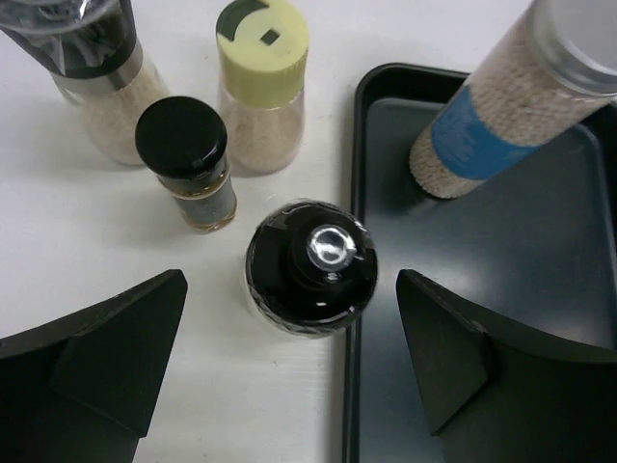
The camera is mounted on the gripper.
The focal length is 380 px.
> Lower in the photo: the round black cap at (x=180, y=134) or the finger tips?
the finger tips
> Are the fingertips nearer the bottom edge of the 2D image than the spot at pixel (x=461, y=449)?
no
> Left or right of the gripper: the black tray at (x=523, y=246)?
right
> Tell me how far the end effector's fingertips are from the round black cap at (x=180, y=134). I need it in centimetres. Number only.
8.2
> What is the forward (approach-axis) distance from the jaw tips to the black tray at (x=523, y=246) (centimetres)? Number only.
9.9
